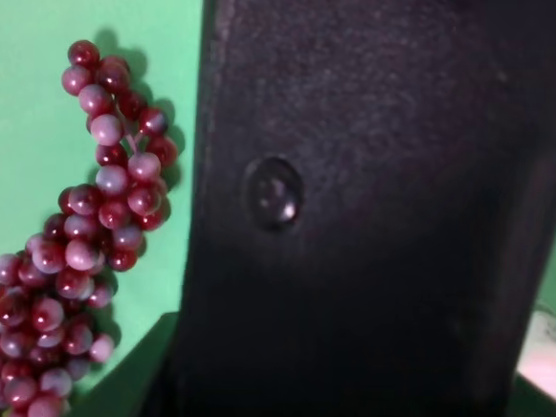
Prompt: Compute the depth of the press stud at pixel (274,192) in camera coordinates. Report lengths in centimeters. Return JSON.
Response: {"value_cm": 6.9}

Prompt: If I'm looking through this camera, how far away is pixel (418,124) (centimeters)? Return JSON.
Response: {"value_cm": 6.4}

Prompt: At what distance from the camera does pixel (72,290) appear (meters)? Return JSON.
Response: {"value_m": 0.284}

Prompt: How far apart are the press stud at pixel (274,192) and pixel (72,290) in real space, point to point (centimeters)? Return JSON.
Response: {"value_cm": 24.1}

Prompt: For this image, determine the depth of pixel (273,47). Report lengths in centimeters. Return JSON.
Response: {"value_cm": 6.5}

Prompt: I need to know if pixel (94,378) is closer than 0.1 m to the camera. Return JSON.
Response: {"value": false}

